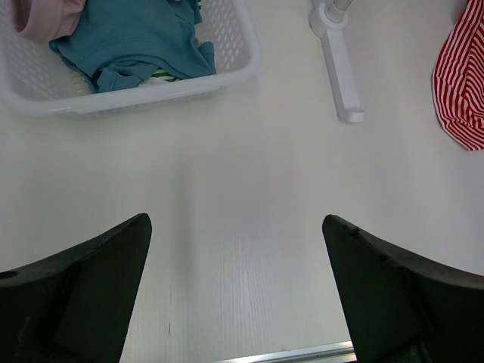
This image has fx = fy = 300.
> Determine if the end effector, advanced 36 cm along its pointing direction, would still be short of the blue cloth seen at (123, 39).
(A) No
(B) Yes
A
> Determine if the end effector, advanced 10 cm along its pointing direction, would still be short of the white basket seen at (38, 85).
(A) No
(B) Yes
B
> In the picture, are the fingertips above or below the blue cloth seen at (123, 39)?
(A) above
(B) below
B
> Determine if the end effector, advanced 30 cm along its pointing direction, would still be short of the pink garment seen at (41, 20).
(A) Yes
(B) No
B
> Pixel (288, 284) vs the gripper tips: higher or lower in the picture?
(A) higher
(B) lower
B
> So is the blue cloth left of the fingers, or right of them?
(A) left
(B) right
A
